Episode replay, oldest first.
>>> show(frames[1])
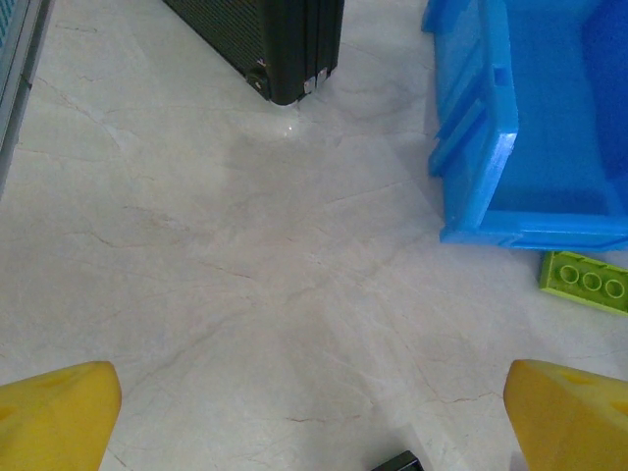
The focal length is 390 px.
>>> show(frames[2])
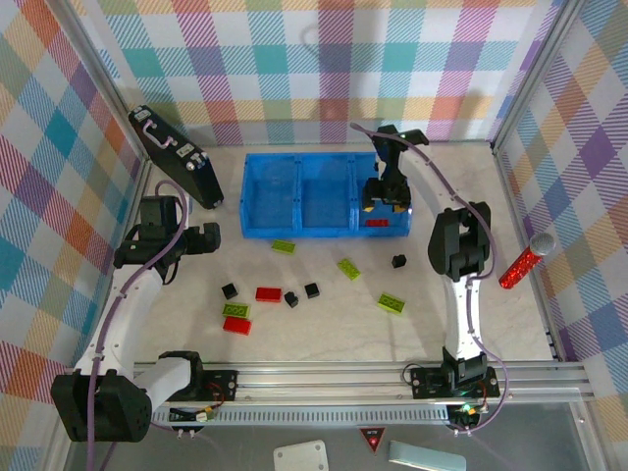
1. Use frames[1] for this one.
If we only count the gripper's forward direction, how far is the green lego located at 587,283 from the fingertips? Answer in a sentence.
Along the tool axis, the green lego located at 587,283 sits beyond the tool tip by 6.4 in.
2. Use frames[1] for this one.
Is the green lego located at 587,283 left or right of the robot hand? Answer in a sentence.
To grasp the green lego located at 587,283, the jaws have to slide right.
